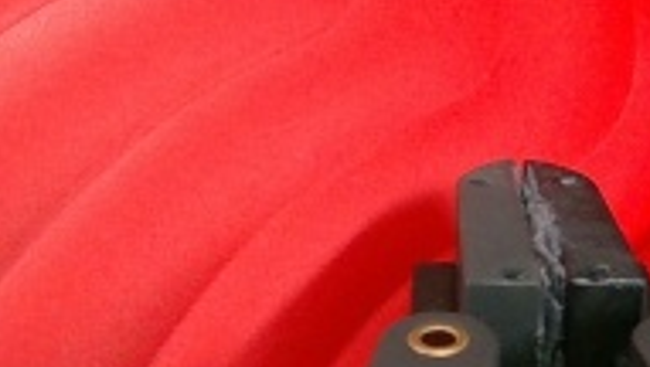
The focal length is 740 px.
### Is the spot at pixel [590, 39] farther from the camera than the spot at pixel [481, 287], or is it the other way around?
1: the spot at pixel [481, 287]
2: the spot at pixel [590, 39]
2: the spot at pixel [590, 39]

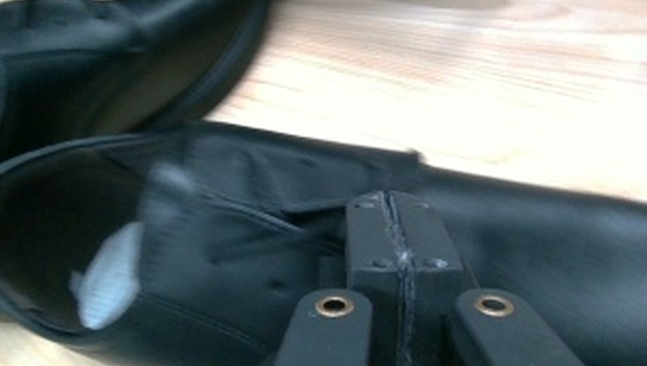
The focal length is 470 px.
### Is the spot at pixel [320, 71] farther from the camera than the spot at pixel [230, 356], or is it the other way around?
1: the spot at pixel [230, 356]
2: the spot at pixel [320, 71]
2: the spot at pixel [320, 71]

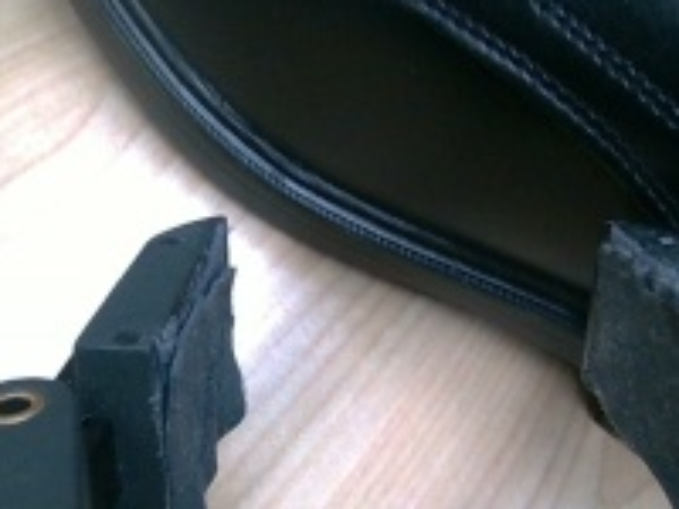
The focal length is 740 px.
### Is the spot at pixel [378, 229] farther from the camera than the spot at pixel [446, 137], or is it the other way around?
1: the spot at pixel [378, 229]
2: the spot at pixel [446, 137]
1: the spot at pixel [378, 229]

